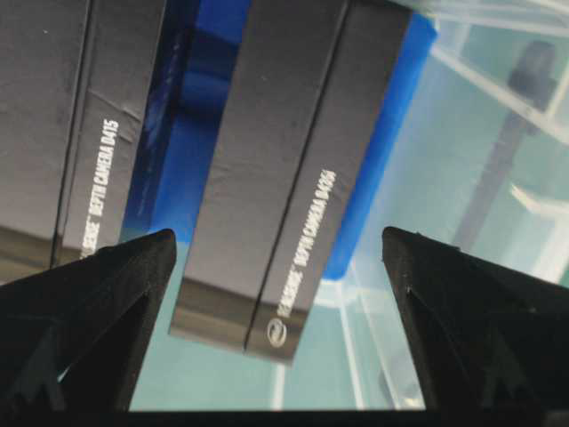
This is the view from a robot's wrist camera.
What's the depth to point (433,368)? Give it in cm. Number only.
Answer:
12.5
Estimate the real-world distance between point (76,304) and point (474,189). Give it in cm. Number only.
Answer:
14.3
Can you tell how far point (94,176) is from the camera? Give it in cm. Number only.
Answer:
20.9
